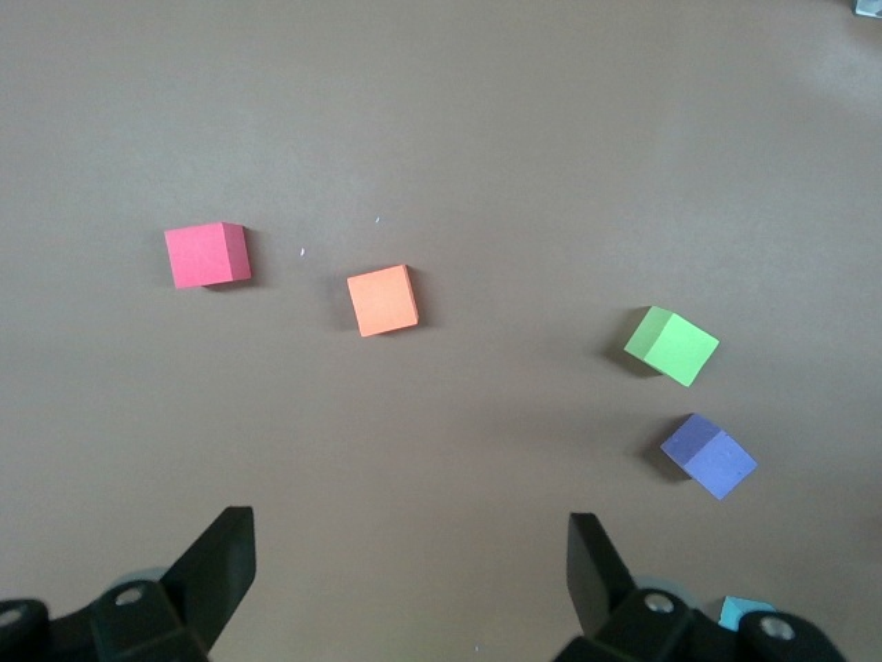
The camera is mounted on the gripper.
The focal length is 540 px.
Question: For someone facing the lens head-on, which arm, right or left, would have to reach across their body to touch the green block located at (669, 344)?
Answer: right

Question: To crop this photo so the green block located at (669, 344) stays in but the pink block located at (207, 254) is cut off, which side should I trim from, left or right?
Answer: left

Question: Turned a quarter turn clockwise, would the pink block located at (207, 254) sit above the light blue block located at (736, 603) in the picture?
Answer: yes

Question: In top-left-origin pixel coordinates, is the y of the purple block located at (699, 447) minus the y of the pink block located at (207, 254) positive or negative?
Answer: positive

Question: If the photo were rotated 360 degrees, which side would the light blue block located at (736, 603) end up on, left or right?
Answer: right

